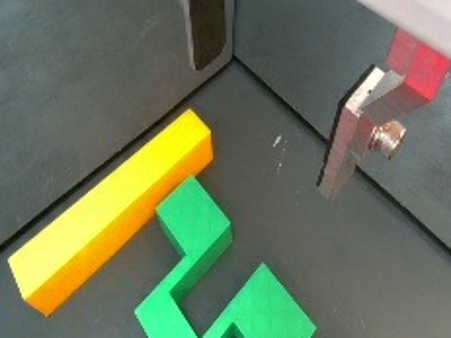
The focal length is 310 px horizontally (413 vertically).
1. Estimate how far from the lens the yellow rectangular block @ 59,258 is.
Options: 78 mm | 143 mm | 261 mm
261 mm
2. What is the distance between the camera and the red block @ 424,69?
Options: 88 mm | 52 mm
88 mm
